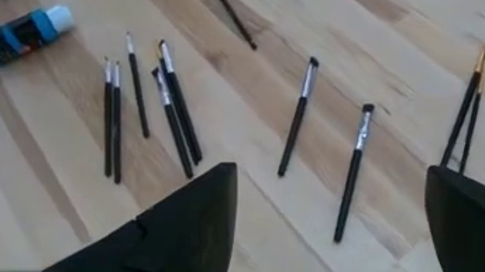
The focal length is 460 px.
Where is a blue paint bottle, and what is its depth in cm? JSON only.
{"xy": [24, 34], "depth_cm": 47.1}
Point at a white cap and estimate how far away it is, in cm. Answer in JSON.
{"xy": [58, 13], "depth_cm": 49.7}
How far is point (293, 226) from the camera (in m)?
0.375
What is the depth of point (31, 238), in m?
0.378
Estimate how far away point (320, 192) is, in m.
0.390
